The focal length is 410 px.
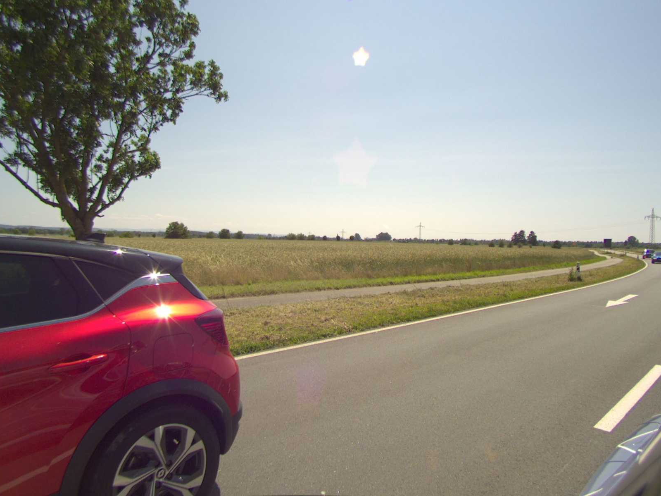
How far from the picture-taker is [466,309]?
10887 millimetres

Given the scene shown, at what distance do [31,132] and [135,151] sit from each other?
2.74 m

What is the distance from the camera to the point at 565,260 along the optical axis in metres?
46.7

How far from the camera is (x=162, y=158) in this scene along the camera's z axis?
13.3m

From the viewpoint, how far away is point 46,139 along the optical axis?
34.7 feet

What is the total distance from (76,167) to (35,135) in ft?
4.33

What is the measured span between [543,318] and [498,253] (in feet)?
83.5

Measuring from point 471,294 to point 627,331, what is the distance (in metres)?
6.00

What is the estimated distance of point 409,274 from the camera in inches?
909

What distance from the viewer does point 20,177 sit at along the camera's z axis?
11.4 meters

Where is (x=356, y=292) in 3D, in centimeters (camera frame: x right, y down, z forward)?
(96, 158, 1548)

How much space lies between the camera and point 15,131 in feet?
34.7

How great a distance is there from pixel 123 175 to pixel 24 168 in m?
2.63

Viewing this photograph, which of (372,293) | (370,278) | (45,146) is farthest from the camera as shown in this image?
(370,278)

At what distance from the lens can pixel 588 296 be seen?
45.7 feet

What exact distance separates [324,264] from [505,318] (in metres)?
12.1

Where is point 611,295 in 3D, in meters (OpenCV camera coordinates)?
(9.46, 1.55, 14.59)

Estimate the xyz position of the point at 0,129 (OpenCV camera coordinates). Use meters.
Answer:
(-10.44, -3.61, 12.24)

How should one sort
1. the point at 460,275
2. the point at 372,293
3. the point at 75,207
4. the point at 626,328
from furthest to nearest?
the point at 460,275, the point at 372,293, the point at 75,207, the point at 626,328

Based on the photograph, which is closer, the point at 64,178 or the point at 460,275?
the point at 64,178

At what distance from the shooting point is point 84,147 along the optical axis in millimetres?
10818

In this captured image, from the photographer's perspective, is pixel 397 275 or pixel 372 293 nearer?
pixel 372 293

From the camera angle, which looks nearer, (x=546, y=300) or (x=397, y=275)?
(x=546, y=300)
